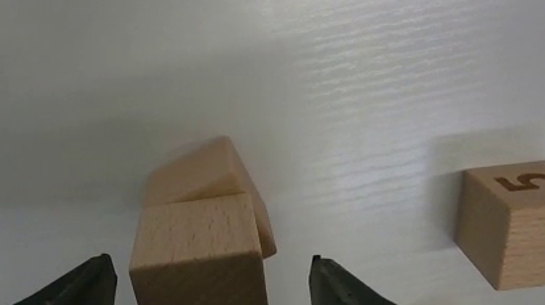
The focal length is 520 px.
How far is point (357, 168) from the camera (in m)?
0.170
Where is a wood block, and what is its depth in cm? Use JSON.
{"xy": [531, 221], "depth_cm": 15.0}
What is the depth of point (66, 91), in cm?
15.3
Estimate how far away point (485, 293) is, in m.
0.196
